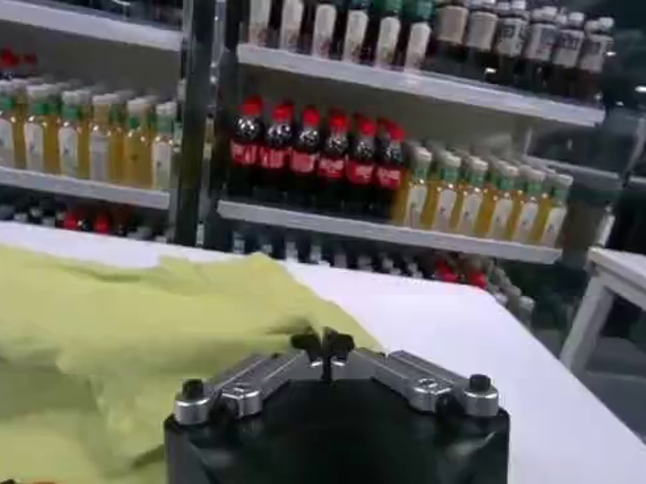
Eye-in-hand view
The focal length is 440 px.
Taking depth into account, what's the distance between the point at [242, 138] and the point at [182, 116]?
a: 16.8 centimetres
b: 34.1 centimetres
c: 8.3 centimetres
=> a: 16.8 centimetres
Taking depth into account, what's the distance between the point at [309, 193] and the point at [53, 247]?
a: 146.7 centimetres
b: 68.0 centimetres
=> b: 68.0 centimetres
Taking depth into account, what's the distance between the point at [253, 274] and the point at [195, 172]?
a: 25.7 centimetres
b: 52.4 centimetres
=> b: 52.4 centimetres
So how far away from us is the point at [195, 172] in this picture?
a: 39.0 centimetres
b: 61.0 centimetres
c: 24.9 centimetres
d: 95.4 centimetres
=> d: 95.4 centimetres
For this image, determine the depth of the point at [253, 274].
a: 101.1 centimetres
b: 50.8 centimetres
=> b: 50.8 centimetres
